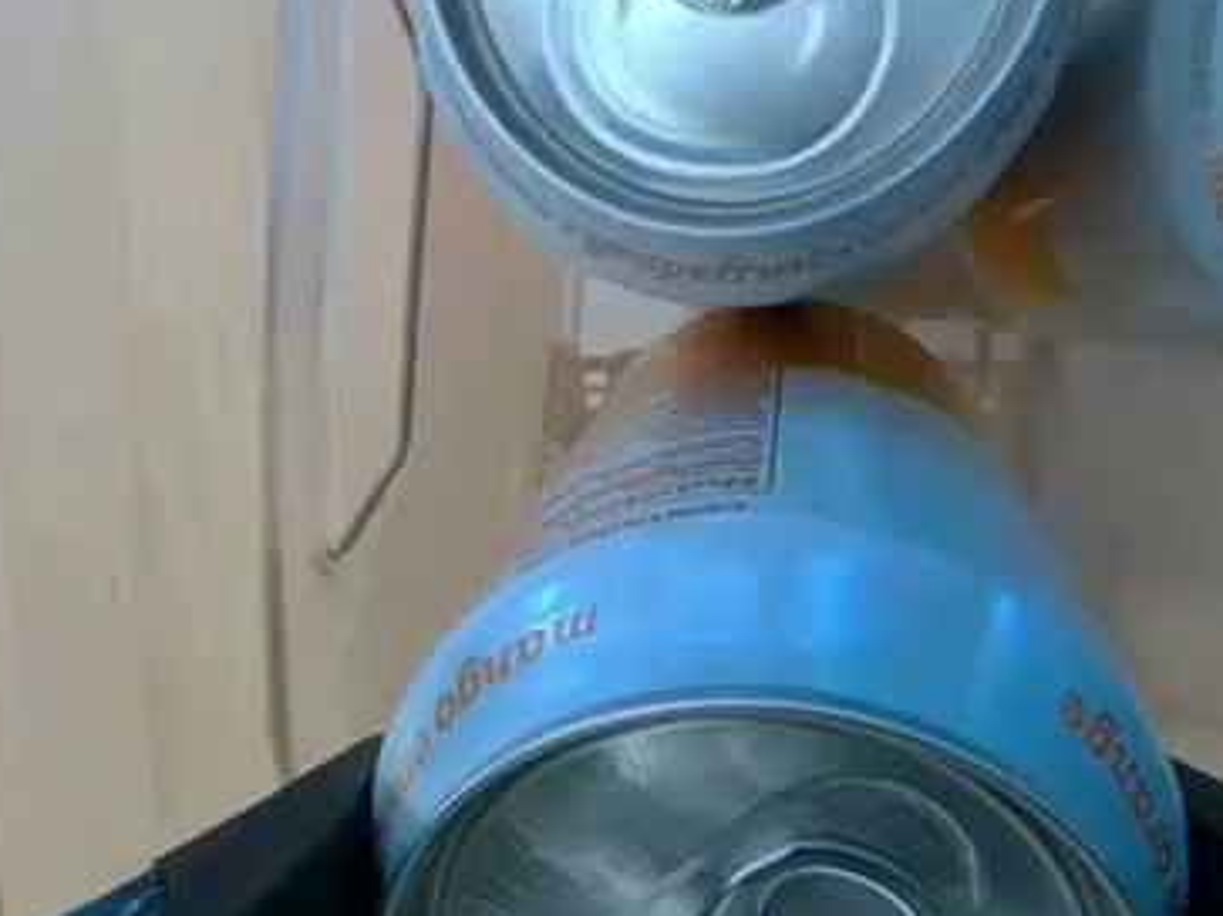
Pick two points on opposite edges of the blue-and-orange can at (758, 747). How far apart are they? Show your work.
Real size ≈ 5.9 cm
Edge pixels: (382, 747), (1160, 747)
Size in the image = 1160 - 382 = 778 px
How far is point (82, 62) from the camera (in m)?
0.219
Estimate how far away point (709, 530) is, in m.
0.081
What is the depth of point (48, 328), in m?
0.235
